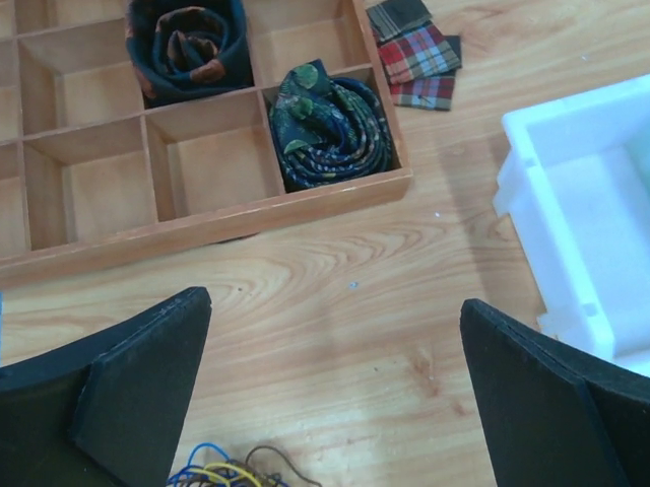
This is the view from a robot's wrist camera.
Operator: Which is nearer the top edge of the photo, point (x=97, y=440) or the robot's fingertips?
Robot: The robot's fingertips.
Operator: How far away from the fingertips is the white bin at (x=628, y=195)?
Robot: 27.9 cm.
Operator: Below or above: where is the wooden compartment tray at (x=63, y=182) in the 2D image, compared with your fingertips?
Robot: Above.
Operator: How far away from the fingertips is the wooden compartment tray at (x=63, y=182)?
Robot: 29.1 cm.
